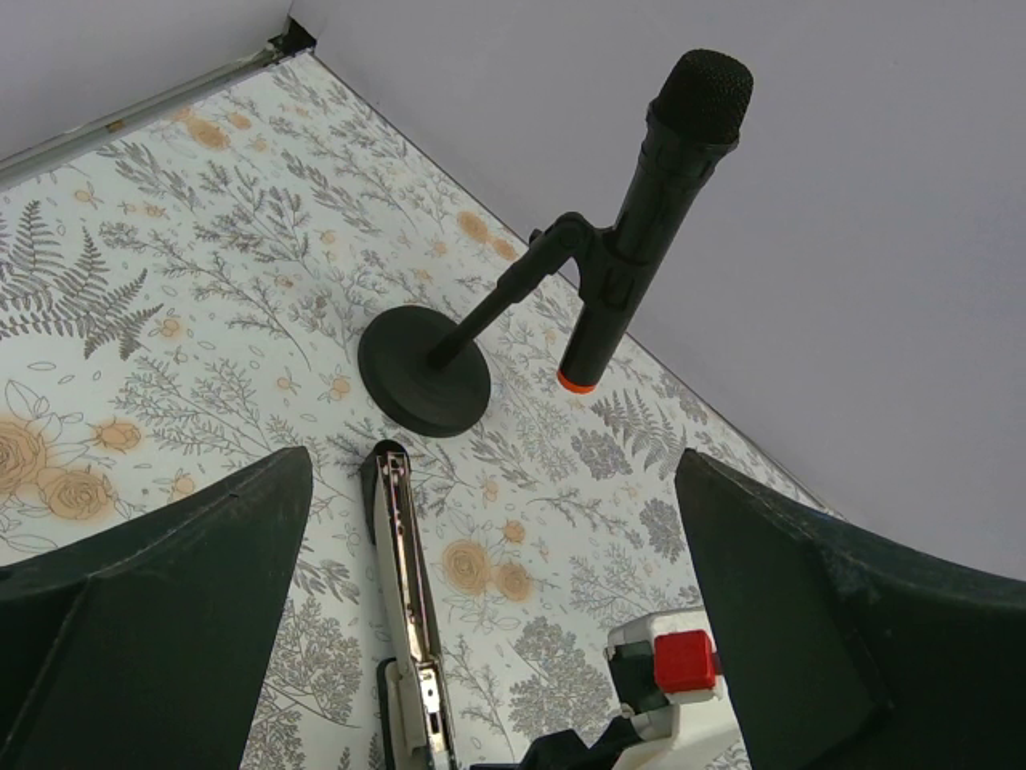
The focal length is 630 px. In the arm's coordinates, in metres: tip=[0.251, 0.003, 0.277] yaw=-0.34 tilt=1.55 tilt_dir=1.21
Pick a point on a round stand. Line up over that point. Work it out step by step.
Round stand: at (436, 401)
Going straight down, the gripper lands at: (191, 678)
Gap right in the image: about 0.113 m
Gap up in the image: about 0.211 m
Image right, in the arm's axes = (cos(yaw), sin(yaw)) = (cos(-0.34), sin(-0.34)) = (0.943, -0.333)
Image up, in the arm's axes = (-sin(yaw), cos(yaw)) = (0.333, 0.943)
Move = gap right * image right + gap up * image up = 0.113 * (0.943, -0.333) + 0.211 * (0.333, 0.943) = (0.177, 0.161) m
Target = tip + move = (0.251, 0.003) + (0.177, 0.161) = (0.428, 0.164) m
Distance to move = sqrt(0.177^2 + 0.161^2) = 0.239 m
Lined up to begin with (within 0.02 m)? 0.239 >= 0.02, so no
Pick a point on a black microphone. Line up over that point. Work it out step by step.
Black microphone: at (696, 113)
Going straight down, the gripper lands at: (191, 678)
Gap right in the image: about 0.094 m
Gap up in the image: about 0.218 m
Image right, in the arm's axes = (cos(yaw), sin(yaw)) = (cos(-0.34), sin(-0.34)) = (0.943, -0.333)
Image up, in the arm's axes = (-sin(yaw), cos(yaw)) = (0.333, 0.943)
Move = gap right * image right + gap up * image up = 0.094 * (0.943, -0.333) + 0.218 * (0.333, 0.943) = (0.161, 0.174) m
Target = tip + move = (0.251, 0.003) + (0.161, 0.174) = (0.412, 0.177) m
Distance to move = sqrt(0.161^2 + 0.174^2) = 0.237 m
Lined up to begin with (within 0.02 m)? 0.237 >= 0.02, so no
